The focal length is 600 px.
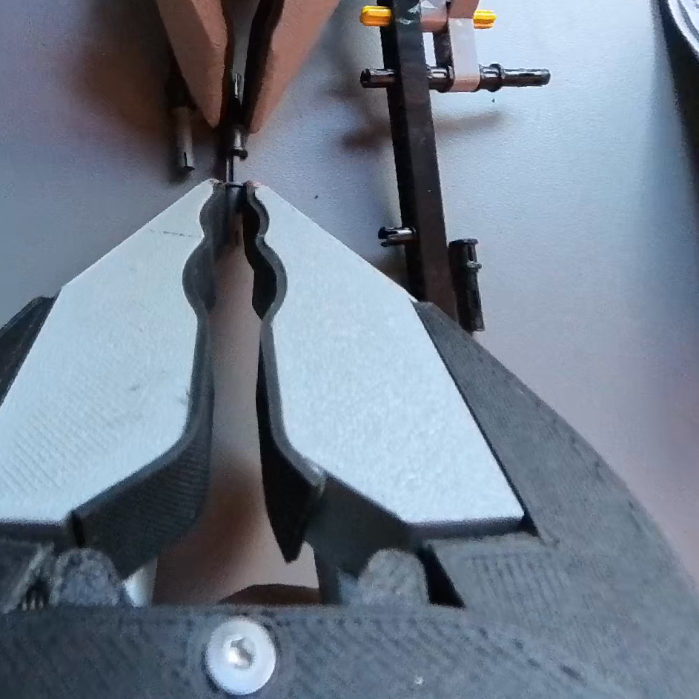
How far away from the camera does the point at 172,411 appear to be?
76 millimetres

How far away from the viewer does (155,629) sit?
5.4 centimetres

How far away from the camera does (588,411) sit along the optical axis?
0.574 feet

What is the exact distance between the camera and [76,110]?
0.136 m

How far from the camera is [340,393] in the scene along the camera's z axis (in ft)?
0.272

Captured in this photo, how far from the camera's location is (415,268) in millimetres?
154

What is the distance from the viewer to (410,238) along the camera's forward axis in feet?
0.496

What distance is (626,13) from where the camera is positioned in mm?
192

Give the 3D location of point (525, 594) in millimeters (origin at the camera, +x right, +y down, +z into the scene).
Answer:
(16, 22, 67)

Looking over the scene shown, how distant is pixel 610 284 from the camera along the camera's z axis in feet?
0.594

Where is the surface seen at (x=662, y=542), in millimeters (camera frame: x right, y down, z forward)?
(31, 19, 75)
